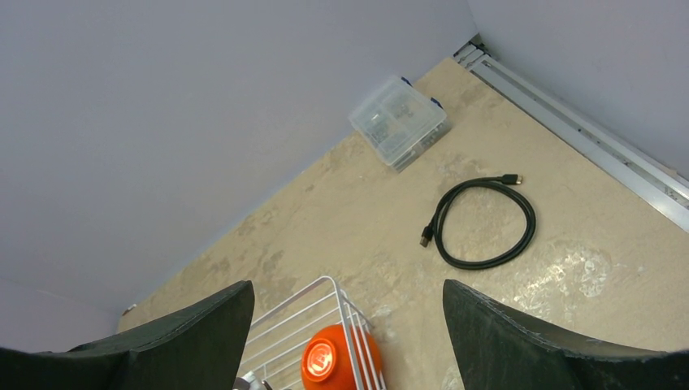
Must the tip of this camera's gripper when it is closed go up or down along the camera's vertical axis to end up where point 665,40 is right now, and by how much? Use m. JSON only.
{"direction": "up", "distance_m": 0.183}

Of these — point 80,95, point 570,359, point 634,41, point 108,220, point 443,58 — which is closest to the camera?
point 570,359

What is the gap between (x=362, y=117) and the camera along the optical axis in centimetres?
72.5

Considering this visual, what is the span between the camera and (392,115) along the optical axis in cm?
66.5

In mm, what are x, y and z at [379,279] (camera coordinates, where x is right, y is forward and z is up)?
(45, 548, -125)

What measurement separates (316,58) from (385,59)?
0.470 ft

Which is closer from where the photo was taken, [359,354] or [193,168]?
[359,354]

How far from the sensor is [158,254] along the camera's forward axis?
0.902 meters

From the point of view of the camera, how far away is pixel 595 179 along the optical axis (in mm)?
438

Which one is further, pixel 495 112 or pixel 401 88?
pixel 401 88

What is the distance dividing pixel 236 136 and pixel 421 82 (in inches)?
16.04

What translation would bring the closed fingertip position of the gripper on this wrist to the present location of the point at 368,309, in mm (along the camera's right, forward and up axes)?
(29, 386, -130)

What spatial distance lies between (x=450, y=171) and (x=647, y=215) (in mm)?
261

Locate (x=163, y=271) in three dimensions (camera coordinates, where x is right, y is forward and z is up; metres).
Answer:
(-0.504, 0.942, -0.195)

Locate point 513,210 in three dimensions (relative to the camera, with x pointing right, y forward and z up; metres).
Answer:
(0.221, 0.479, -0.016)

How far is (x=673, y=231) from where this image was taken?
1.200 ft

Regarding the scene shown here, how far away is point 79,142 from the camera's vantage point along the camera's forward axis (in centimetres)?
67.1

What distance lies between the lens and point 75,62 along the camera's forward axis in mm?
586

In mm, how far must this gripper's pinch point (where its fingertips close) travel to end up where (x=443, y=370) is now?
348

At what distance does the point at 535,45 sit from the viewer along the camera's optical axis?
54.3 centimetres

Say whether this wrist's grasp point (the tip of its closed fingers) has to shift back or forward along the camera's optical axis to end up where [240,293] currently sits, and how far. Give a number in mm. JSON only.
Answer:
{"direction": "back", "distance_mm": 19}

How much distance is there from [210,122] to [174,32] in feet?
0.573

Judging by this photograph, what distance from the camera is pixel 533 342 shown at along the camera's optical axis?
0.076 metres

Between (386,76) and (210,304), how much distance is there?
708mm

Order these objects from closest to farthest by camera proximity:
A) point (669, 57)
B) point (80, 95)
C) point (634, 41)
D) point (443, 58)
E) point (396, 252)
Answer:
point (669, 57) → point (634, 41) → point (396, 252) → point (80, 95) → point (443, 58)

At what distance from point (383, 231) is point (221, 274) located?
42.8 centimetres

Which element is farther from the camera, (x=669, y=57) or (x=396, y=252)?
(x=396, y=252)
